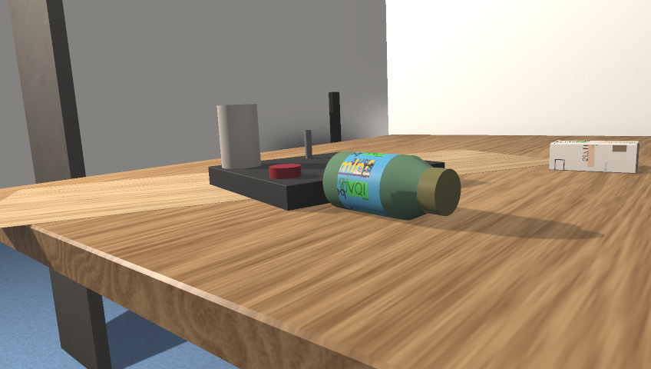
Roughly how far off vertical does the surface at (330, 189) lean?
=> 9 degrees.
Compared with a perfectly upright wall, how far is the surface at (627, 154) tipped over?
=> 0 degrees.
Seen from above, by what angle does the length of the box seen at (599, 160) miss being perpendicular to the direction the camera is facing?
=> 37 degrees.
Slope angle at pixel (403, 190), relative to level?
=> 84 degrees.
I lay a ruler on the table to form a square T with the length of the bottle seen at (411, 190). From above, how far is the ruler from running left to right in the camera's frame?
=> 42 degrees.
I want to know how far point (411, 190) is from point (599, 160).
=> 11 inches.
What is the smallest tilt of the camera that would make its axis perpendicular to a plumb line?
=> 10 degrees.
